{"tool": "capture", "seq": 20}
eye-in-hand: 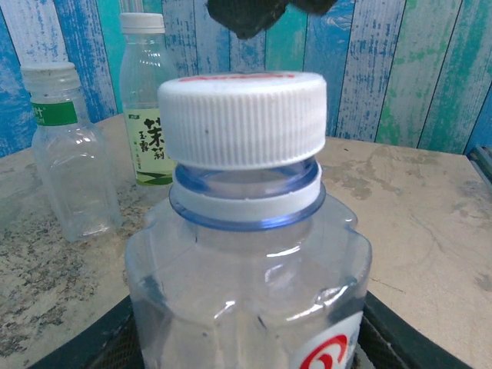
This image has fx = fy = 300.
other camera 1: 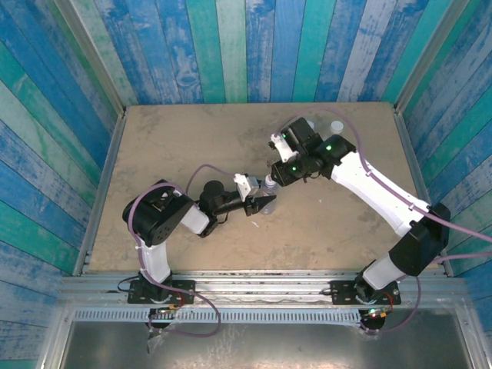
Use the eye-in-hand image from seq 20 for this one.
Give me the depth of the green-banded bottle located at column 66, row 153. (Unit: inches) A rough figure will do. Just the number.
10
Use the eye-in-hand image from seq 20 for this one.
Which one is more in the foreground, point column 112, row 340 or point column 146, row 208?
point column 112, row 340
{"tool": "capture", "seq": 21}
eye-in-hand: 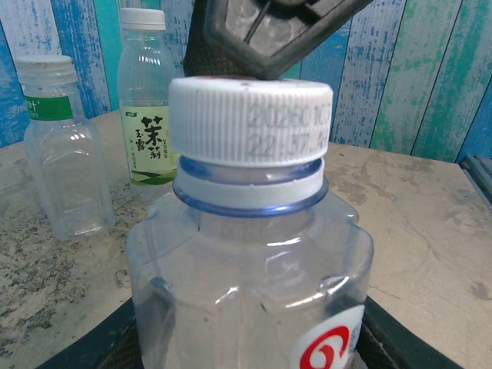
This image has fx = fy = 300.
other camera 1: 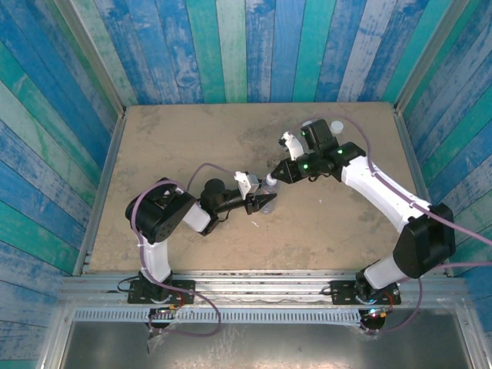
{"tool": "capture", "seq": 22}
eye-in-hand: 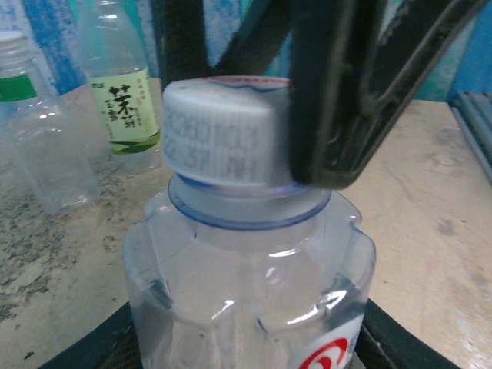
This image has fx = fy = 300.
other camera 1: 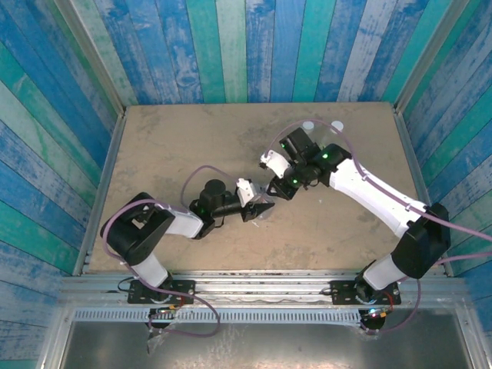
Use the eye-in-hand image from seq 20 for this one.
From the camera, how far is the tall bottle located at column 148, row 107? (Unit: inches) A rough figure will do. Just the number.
12
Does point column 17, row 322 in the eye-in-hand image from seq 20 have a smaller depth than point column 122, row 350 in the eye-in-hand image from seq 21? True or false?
false
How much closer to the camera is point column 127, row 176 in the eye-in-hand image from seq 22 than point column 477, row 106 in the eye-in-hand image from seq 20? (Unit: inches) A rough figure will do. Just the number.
7
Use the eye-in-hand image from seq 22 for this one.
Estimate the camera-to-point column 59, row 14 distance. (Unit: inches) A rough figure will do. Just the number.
23
